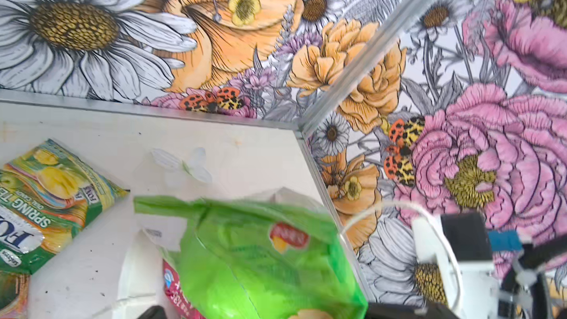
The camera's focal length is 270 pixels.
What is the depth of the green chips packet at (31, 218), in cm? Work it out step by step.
Real span ≈ 13.4 cm
Edges: (4, 165), (51, 257)
Span in pixels = √((51 - 4)² + (257 - 165)²) = 103 px
Distance from the camera = focal length × real span / span in pixels = 270 × 13.4 / 103 = 35.1 cm
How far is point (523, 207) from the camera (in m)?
0.478
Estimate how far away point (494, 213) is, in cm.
51.2
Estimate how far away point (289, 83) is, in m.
0.687
